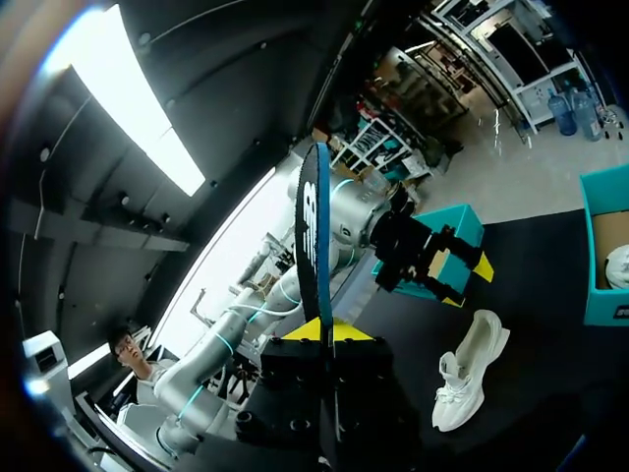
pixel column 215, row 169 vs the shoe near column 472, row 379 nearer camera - The shoe near column 472, row 379
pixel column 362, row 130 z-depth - 3.3 meters
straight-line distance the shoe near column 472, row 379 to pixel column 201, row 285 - 5.2 meters
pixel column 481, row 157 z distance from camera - 2.1 meters
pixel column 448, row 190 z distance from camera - 2.4 meters
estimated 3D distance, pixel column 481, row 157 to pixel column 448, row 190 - 0.7 meters
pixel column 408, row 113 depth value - 2.7 meters
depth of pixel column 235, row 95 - 2.5 meters
